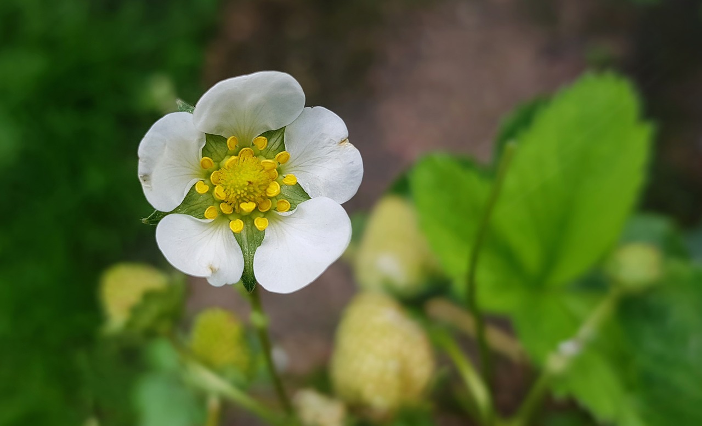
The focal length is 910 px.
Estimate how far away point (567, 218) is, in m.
0.130
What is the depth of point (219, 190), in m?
0.092
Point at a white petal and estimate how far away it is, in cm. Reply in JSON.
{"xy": [249, 104], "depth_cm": 8.8}
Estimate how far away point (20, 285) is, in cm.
16.1
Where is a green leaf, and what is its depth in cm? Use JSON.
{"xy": [568, 187], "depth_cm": 12.8}
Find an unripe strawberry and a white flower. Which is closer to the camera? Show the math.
Unripe strawberry: at (380, 356), depth: about 12.4 cm
White flower: at (250, 183), depth: about 9.2 cm
Depths: 9.2 < 12.4
Answer: white flower
